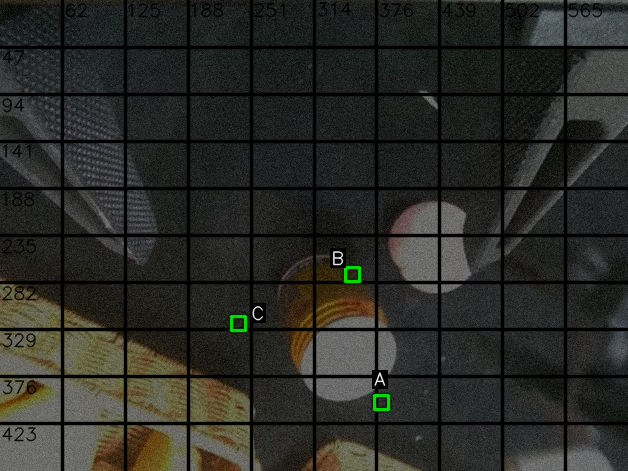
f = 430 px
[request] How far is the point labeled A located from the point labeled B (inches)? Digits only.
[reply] 6.2
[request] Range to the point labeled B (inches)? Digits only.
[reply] 12.2
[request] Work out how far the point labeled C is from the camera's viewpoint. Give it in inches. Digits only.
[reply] 13.2
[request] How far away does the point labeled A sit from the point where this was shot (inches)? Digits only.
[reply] 15.5
